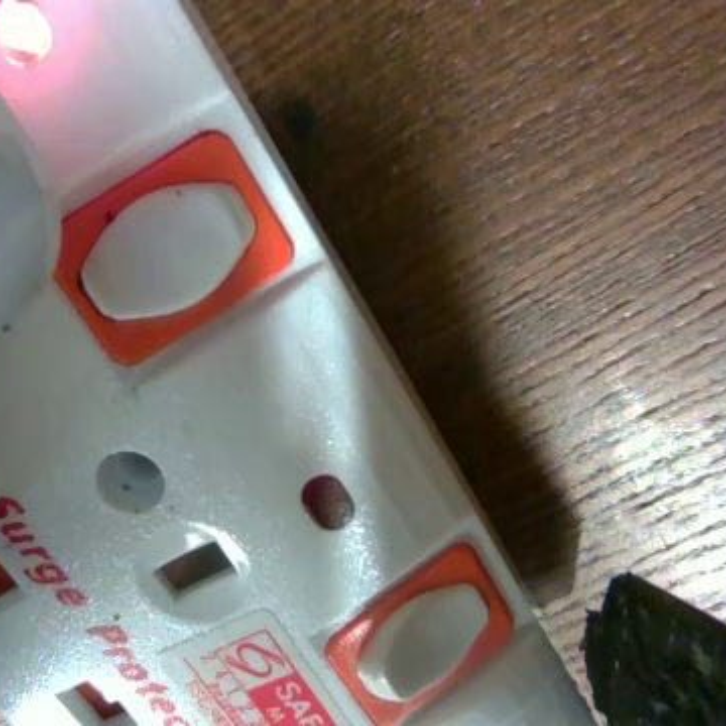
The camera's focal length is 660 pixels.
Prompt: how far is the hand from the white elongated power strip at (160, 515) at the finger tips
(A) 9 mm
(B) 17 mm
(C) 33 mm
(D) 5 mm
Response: C

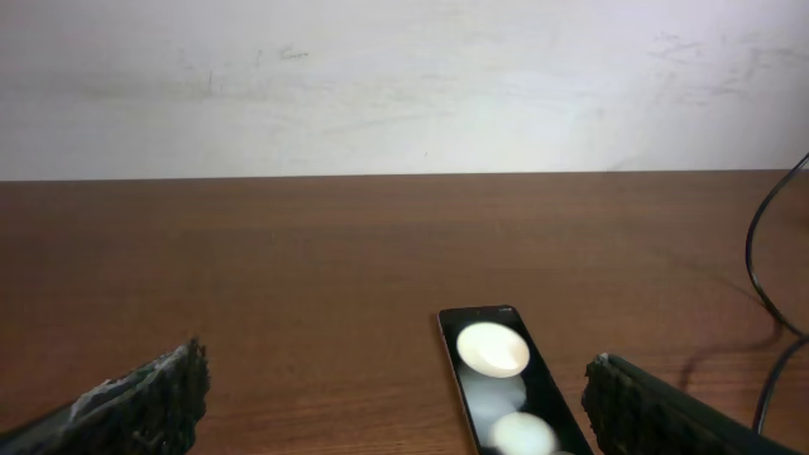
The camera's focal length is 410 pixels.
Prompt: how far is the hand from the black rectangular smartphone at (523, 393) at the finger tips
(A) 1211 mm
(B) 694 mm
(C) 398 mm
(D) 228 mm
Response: D

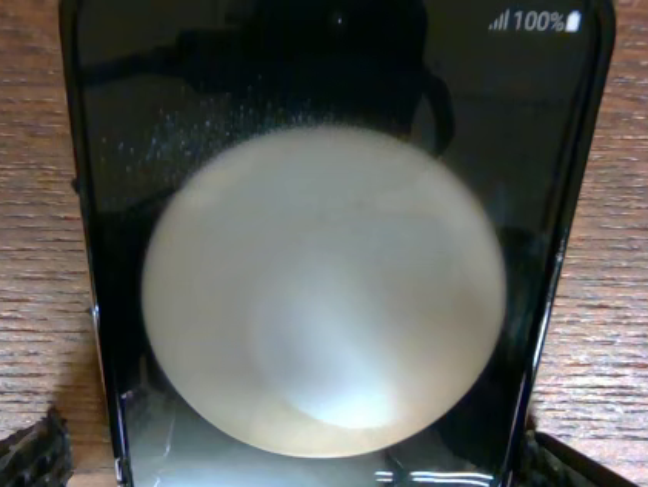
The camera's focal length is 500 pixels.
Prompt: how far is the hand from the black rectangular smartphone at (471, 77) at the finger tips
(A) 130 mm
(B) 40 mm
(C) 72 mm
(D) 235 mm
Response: C

